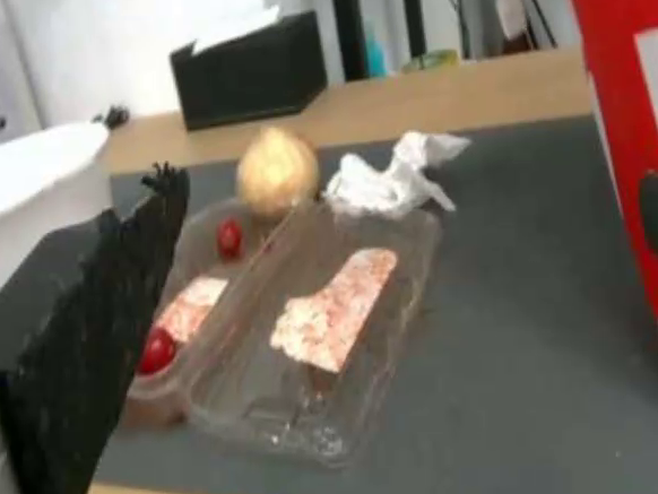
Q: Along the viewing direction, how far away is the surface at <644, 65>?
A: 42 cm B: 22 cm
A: B: 22 cm
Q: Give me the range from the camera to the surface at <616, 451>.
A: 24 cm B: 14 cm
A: A: 24 cm
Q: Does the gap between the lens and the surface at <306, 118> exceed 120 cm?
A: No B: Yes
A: A: No
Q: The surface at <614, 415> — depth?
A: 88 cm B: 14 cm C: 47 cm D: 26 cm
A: D: 26 cm
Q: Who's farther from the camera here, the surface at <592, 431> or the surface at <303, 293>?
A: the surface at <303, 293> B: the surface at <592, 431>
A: A: the surface at <303, 293>
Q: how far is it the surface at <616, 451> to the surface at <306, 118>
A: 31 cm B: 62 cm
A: B: 62 cm
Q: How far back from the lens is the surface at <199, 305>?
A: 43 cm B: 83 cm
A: A: 43 cm
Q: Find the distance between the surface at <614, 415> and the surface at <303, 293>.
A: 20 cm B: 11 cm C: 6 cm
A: A: 20 cm
